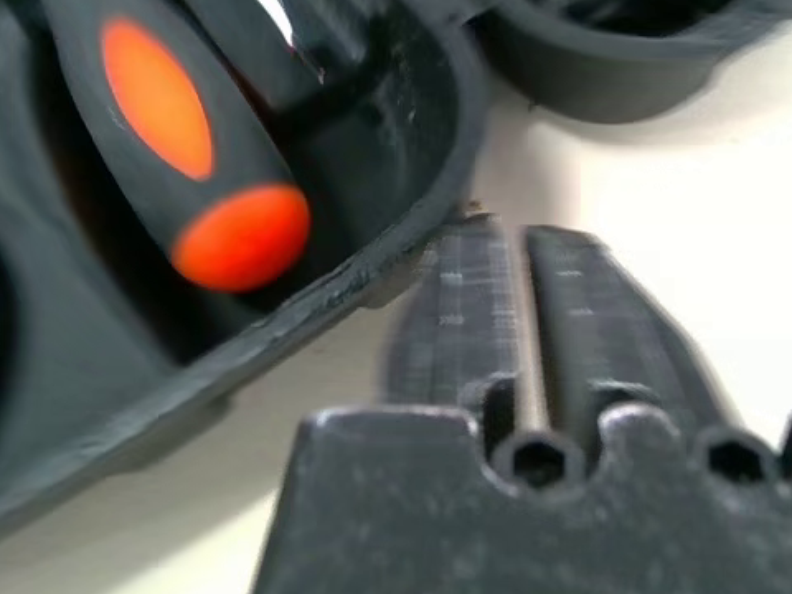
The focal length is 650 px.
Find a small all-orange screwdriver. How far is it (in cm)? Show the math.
Location: (198, 167)
Opposite edges: (71, 90), (184, 19)
Apparent span = √((184 − 71)² + (90 − 19)²) = 133 px
Physical span ≈ 2.5 cm
Distance from the camera = focal length × physical span / apparent span = 650 × 2.5 / 133 = 12.2 cm
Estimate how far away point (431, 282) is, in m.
0.087
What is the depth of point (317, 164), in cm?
14.3
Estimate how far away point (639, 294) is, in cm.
8.1
